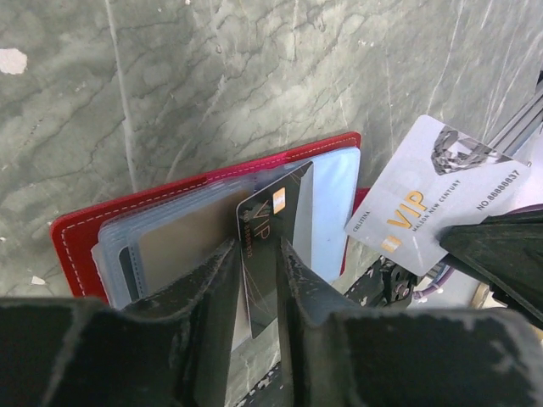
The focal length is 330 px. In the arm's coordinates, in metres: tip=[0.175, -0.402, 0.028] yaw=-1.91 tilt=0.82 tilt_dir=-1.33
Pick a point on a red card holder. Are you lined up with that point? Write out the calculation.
Red card holder: pixel (74, 232)
Going straight down, the gripper lands at: (263, 241)
Error right in the image ≈ -0.071 m
Error up in the image ≈ 0.027 m
Image right, in the arm's axes = (cos(yaw), sin(yaw)) = (cos(-1.91), sin(-1.91)) = (-0.333, -0.943)
Image up, in the arm's axes = (-sin(yaw), cos(yaw)) = (0.943, -0.333)
Move = error right × image right + error up × image up = -0.071 × (-0.333, -0.943) + 0.027 × (0.943, -0.333) = (0.049, 0.058) m
Target = tip + move = (0.175, -0.402) + (0.049, 0.058) = (0.224, -0.344) m
Length of the move = √(0.049² + 0.058²) = 0.076 m
Lined up (within 0.02 m)? 0.076 ≥ 0.02, so no
